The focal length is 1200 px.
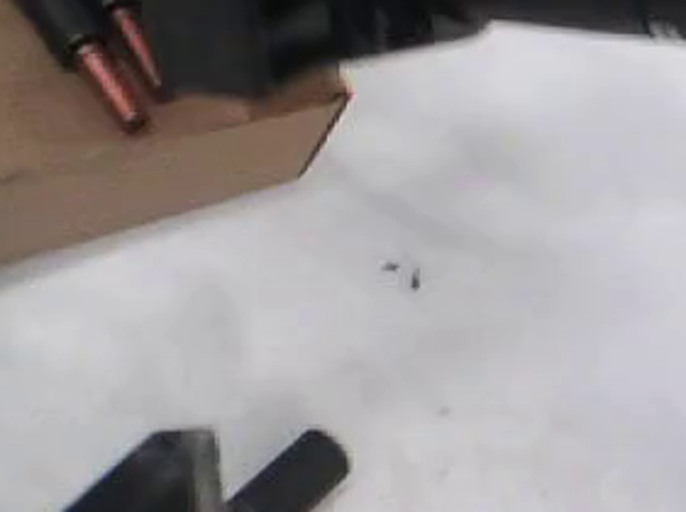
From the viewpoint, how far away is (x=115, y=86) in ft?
1.255

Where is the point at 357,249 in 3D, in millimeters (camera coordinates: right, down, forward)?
(5, -2, 396)

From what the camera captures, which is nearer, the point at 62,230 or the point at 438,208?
the point at 62,230

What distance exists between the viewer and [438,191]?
419mm

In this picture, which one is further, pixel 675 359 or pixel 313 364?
pixel 675 359

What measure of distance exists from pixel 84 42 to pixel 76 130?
28mm

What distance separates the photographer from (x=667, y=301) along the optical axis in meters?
0.430

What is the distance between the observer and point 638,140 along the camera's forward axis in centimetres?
46.5

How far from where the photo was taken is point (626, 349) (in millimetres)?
414

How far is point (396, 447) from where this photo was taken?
36.8 centimetres

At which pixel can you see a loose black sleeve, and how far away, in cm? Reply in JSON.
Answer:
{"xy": [286, 488], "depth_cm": 33.5}

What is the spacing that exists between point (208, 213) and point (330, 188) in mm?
43

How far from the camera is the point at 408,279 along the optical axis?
15.64 inches

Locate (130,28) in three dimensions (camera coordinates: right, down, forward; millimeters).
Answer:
(-67, -73, 391)

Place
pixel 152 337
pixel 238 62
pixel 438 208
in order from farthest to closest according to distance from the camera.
pixel 438 208 → pixel 152 337 → pixel 238 62

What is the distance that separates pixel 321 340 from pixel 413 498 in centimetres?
5.6

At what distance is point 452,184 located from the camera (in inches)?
16.64

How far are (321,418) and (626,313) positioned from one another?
0.124m
